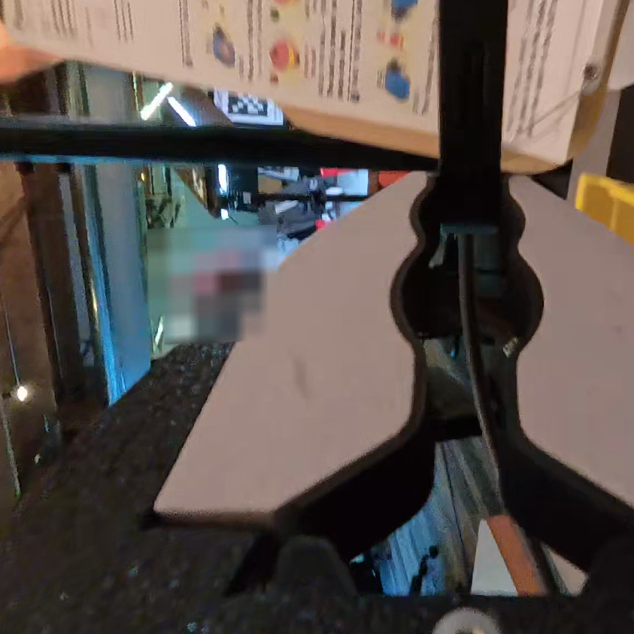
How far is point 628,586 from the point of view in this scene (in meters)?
0.055

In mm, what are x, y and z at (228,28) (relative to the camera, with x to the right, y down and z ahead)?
(-57, -196, 415)

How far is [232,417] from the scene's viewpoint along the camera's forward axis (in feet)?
0.264

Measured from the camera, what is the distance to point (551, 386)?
0.074m

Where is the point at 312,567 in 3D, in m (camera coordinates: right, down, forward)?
(0.001, 0.023, 0.063)

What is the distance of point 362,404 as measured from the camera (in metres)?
0.078

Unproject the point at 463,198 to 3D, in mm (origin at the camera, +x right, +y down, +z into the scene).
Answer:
(32, -26, 128)

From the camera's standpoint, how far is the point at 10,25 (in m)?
0.508

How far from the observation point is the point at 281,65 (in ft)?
1.348

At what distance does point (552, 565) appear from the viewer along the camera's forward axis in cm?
49.0

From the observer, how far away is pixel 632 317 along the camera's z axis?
8.0 cm

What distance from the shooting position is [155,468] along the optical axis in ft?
0.251
